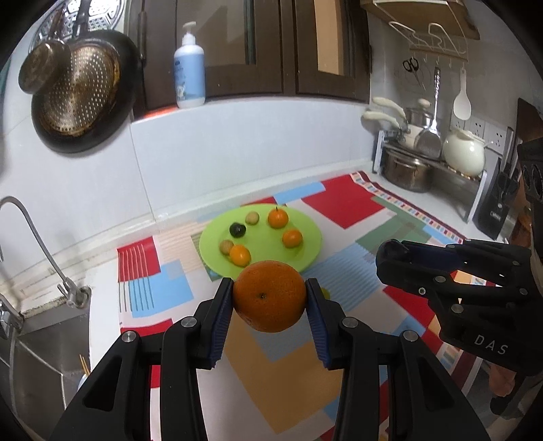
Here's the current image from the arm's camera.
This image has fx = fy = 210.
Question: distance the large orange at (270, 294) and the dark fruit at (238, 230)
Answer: Approx. 29.3 cm

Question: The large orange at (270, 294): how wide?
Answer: Approx. 3.8 cm

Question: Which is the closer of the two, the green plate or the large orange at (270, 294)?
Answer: The large orange

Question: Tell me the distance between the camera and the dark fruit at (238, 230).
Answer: Approx. 38.1 cm

